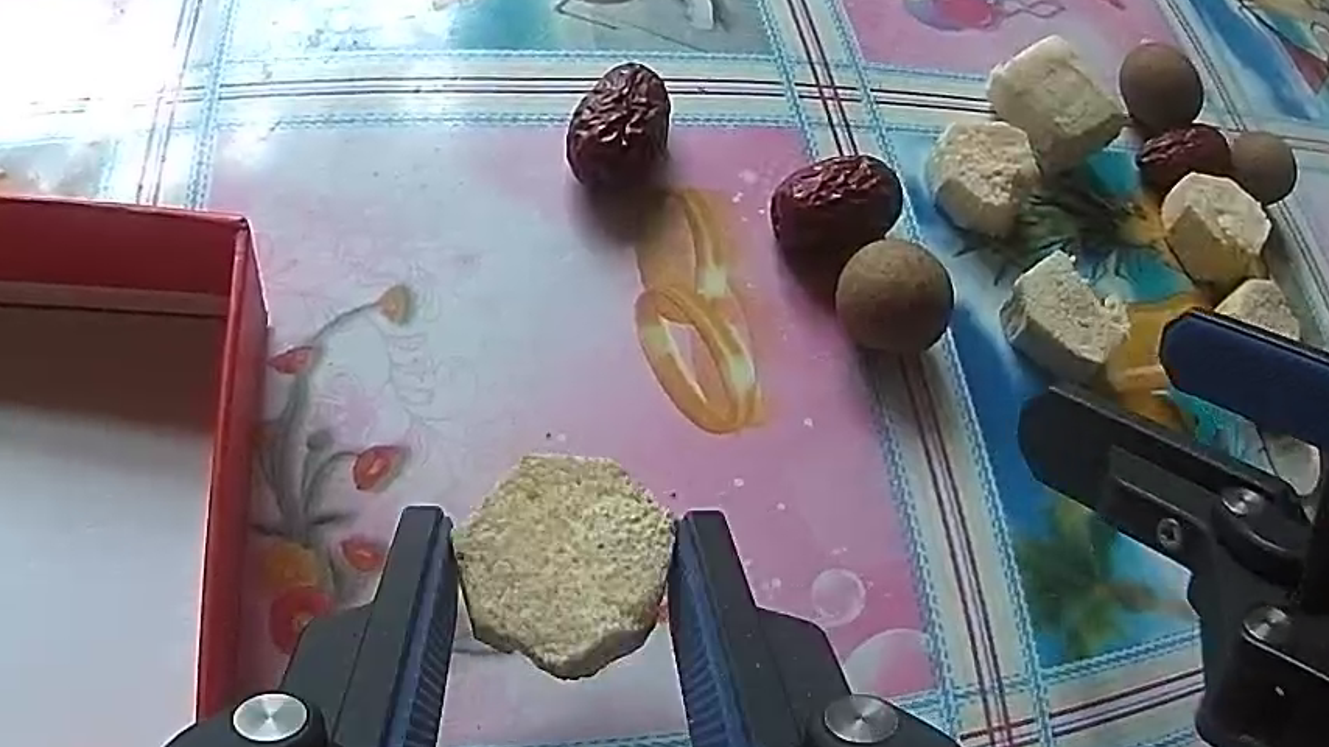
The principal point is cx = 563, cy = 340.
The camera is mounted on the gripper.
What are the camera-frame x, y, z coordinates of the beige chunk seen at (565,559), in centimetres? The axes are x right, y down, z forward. (0.1, 2.9, 11.1)
